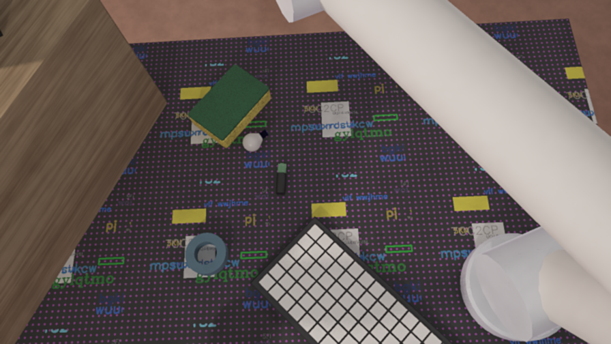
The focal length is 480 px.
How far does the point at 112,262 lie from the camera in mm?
684

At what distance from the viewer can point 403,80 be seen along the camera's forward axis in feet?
1.35

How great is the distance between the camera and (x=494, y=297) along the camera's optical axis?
0.56 m

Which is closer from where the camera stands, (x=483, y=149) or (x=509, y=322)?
(x=483, y=149)

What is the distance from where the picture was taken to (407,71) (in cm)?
40.1

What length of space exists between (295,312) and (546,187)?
390 millimetres

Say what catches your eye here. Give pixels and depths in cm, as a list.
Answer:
- bulb (254, 140): 71.1 cm
- sponge (230, 105): 72.4 cm
- plug (281, 179): 70.0 cm

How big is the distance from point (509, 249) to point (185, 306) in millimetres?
425

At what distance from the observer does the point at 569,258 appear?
0.48 metres

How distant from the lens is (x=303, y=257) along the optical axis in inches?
25.84

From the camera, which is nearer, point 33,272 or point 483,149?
point 483,149

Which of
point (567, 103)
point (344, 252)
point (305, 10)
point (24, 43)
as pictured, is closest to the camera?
point (567, 103)

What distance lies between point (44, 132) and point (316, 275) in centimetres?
37.9

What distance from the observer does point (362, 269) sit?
2.123ft

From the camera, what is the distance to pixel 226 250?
0.67 metres

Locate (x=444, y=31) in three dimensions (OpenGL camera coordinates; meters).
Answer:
(0.111, 0.112, -0.382)

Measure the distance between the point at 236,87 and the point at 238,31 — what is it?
1040mm

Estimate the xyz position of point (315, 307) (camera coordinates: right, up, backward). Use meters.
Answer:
(0.013, -0.180, -0.633)
